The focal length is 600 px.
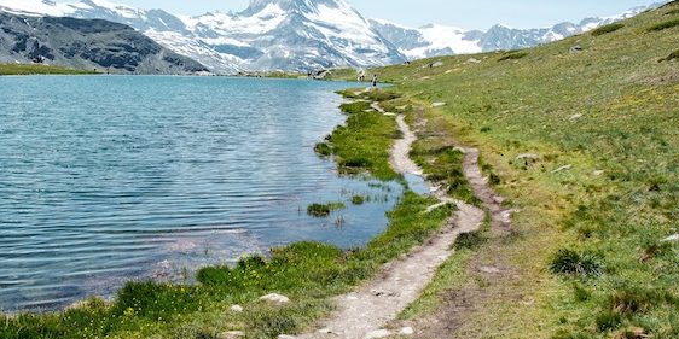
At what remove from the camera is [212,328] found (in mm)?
19165

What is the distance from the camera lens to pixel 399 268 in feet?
86.5

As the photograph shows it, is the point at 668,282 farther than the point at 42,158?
No

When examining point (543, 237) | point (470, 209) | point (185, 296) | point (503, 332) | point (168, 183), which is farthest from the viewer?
point (168, 183)

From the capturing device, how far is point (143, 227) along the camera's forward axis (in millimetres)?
33332

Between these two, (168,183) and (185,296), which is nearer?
(185,296)

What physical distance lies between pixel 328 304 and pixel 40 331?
9778 millimetres

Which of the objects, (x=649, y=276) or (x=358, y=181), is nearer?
(x=649, y=276)

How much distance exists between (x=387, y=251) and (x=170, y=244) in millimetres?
11222

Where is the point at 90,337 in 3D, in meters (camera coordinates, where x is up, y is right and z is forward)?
(-5.31, -7.87, 18.18)

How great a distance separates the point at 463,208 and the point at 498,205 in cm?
208

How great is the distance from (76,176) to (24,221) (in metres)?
14.2

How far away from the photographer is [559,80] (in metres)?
77.6

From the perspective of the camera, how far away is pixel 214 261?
28.4 m

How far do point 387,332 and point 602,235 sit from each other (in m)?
12.2

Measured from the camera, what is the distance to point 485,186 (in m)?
42.4

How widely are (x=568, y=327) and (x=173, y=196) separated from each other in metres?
30.2

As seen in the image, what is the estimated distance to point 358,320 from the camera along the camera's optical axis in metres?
20.5

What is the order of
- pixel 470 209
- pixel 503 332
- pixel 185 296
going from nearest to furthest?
pixel 503 332 < pixel 185 296 < pixel 470 209

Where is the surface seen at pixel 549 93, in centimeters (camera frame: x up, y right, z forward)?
(870, 2389, 7113)

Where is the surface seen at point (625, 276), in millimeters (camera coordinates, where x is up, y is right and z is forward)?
(-3665, 9659, 21166)

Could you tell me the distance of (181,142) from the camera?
69344 mm

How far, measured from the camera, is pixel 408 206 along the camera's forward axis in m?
39.0
